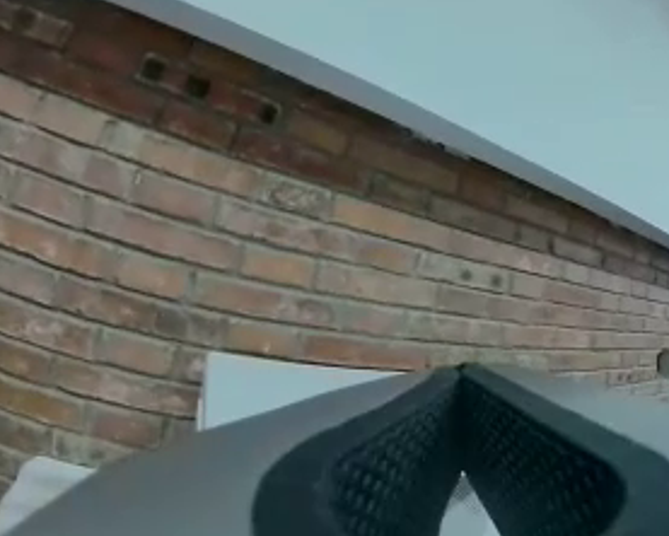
Which is farther away in this picture, the white microwave at <276, 394> or pixel <421, 365>? Answer: For the white microwave at <276, 394> versus pixel <421, 365>, the deeper object is pixel <421, 365>.
Judge whether pixel <411, 30> lies more than 29 centimeters away from the camera. Answer: yes
In this picture, how far from the camera is pixel <641, 117> in centimetres? Answer: The z-distance from the camera to pixel <641, 117> is 69.8 centimeters.
